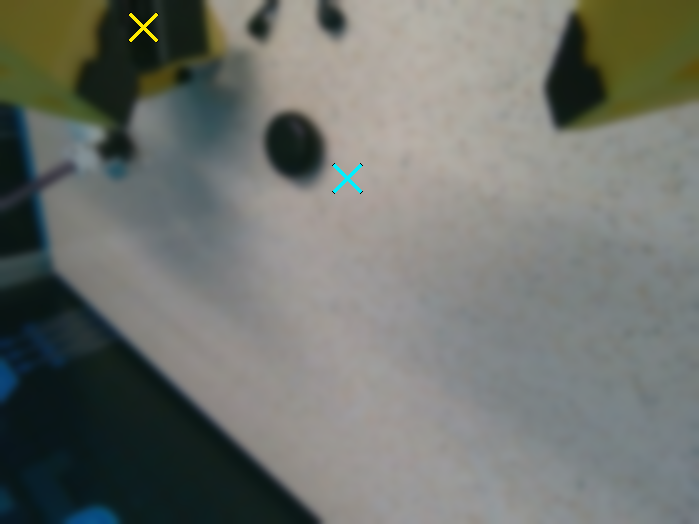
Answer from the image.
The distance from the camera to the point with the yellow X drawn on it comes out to 0.27 metres.
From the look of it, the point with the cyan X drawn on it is 0.31 metres from the camera.
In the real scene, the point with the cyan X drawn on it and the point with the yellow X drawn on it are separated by 0.16 metres, point to point.
